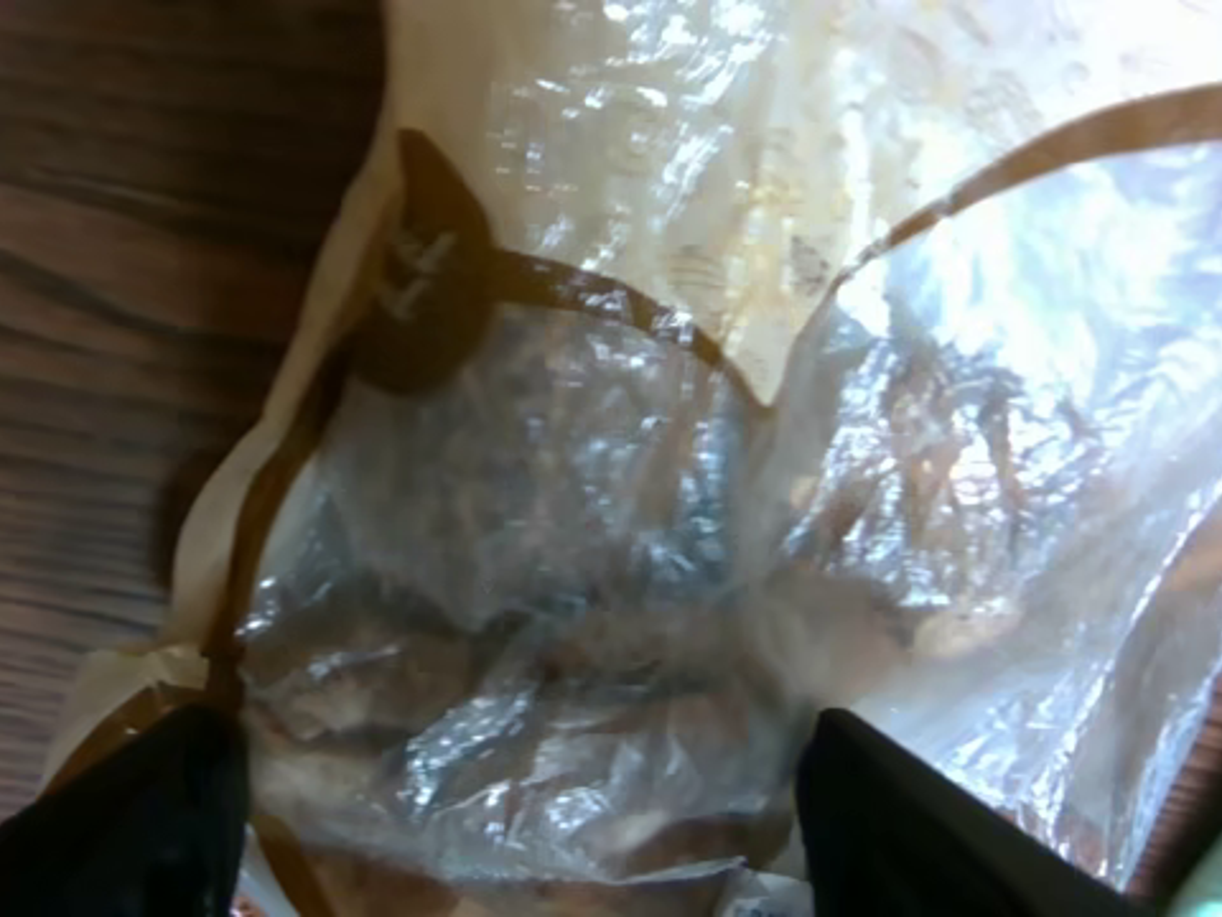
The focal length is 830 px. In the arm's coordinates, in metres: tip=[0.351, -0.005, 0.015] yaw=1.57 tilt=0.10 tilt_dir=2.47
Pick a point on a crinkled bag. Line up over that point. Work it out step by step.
Crinkled bag: at (790, 419)
Where the gripper would land: (496, 720)
Error right in the image ≈ 0.036 m
Error up in the image ≈ 0.034 m
Image right, in the arm's axes = (cos(yaw), sin(yaw)) = (cos(1.57), sin(1.57)) = (0.001, 1.000)
Image up, in the arm's axes = (-sin(yaw), cos(yaw)) = (-1.000, 0.001)
Move = error right · image right + error up · image up = 0.036 · (0.001, 1.000) + 0.034 · (-1.000, 0.001) = (-0.034, 0.036) m
New position = tip + move = (0.351, -0.005) + (-0.034, 0.036) = (0.317, 0.031) m
Distance to move = √((-0.034)² + 0.036²) = 0.050 m
Lined up already (within 0.02 m)? 0.050 ≥ 0.02, so no
